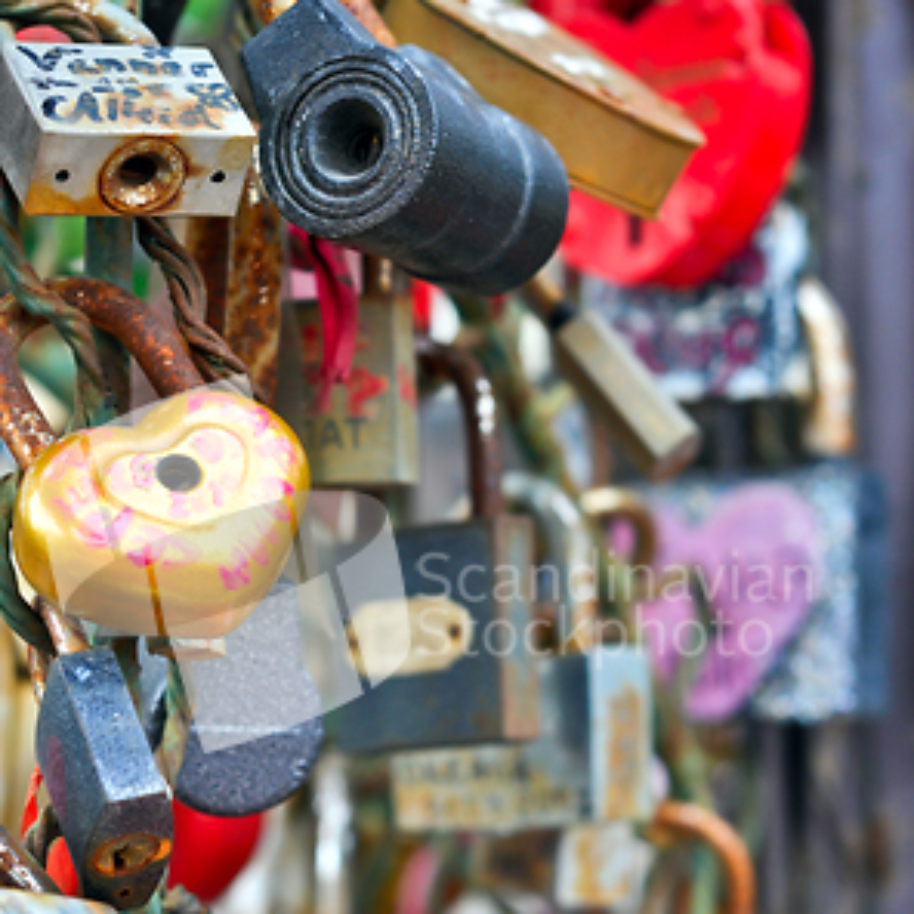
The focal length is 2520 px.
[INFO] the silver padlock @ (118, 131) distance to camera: 37.1 centimetres
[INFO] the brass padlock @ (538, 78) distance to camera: 46.0 centimetres
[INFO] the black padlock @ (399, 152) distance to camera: 37.4 centimetres
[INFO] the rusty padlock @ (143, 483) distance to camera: 35.6 centimetres
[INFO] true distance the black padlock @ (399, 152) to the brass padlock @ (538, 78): 9.3 centimetres
